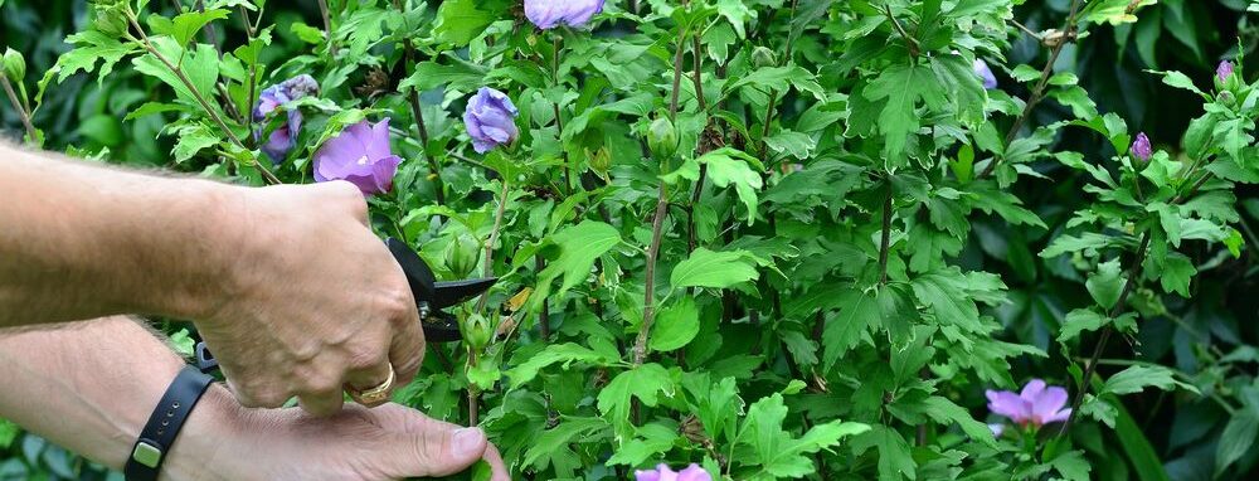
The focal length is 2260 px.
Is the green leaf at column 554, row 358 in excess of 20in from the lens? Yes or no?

Yes

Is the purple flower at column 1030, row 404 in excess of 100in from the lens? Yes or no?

No

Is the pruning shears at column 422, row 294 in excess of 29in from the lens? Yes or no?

Yes

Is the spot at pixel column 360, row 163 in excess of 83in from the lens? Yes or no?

No

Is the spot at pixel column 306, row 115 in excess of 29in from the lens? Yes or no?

Yes

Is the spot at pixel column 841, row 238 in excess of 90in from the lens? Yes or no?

No

